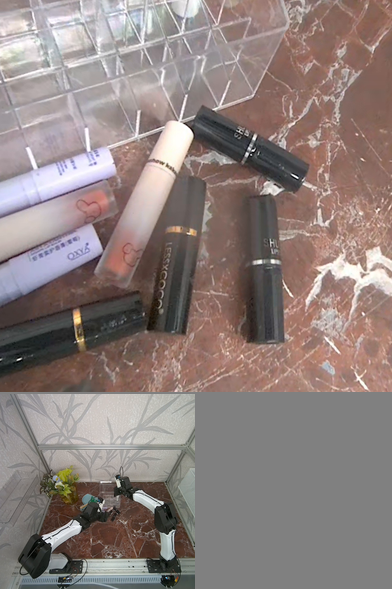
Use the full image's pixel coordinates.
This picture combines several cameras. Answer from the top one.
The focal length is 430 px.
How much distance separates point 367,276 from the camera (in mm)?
261

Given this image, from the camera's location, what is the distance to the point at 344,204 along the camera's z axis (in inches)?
10.85

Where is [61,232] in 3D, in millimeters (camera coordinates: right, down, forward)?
(-67, 17, 228)

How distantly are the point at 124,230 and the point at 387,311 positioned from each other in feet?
0.537

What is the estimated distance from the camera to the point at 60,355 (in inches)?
8.25

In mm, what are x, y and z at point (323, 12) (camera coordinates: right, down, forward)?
(104, -140, 330)

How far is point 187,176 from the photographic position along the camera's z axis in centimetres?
24.7

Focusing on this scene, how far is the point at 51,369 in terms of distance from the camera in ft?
0.719

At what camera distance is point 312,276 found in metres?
0.256

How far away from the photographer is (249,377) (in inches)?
9.12

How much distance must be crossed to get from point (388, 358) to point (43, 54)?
0.270 meters

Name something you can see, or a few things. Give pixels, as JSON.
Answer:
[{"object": "organizer", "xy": [95, 116]}]

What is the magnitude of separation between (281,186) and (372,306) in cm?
8.8

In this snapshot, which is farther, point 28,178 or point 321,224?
point 321,224

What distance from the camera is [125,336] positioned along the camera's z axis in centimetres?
21.7

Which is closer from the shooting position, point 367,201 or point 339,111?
point 367,201

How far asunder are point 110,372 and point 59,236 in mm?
68

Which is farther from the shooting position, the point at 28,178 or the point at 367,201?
the point at 367,201
